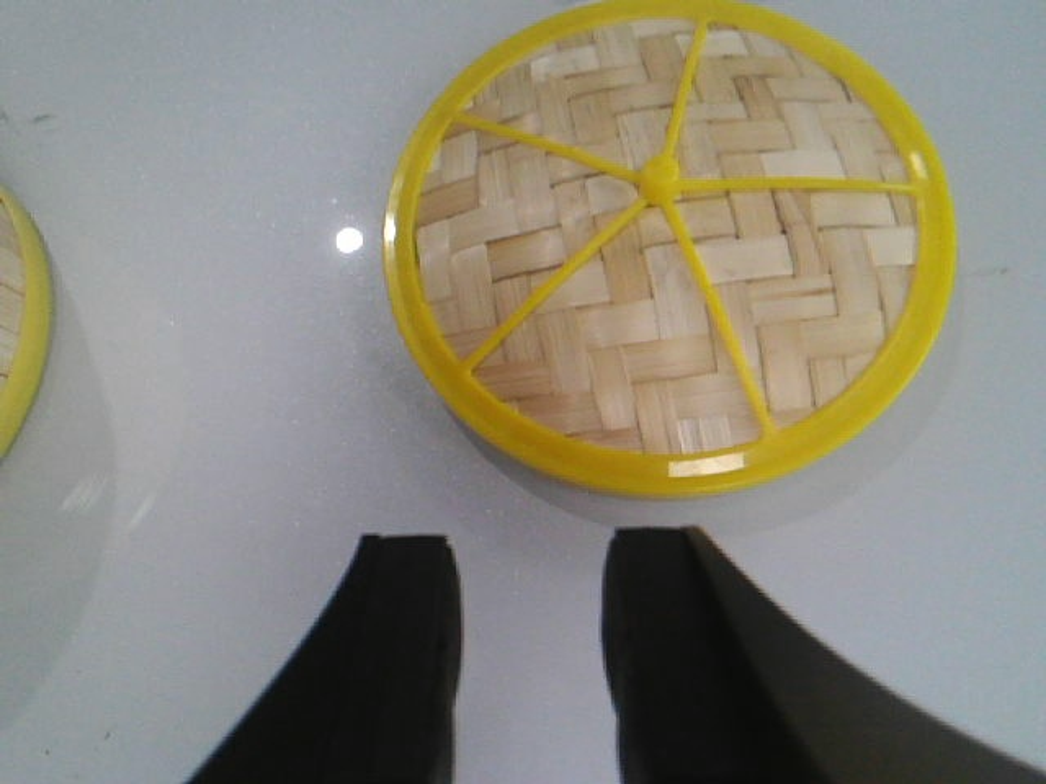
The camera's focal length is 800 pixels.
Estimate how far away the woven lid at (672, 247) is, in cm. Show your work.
Real size ≈ 21.7 cm
Endpoints: (388, 247), (953, 247)
Apparent size = 953 − 388 = 565 px
Depth = focal length × real size ÷ apparent size = 800 × 21.7 ÷ 565 = 30.7 cm
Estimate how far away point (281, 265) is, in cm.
35.3
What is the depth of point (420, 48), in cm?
38.3
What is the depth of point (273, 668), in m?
0.300
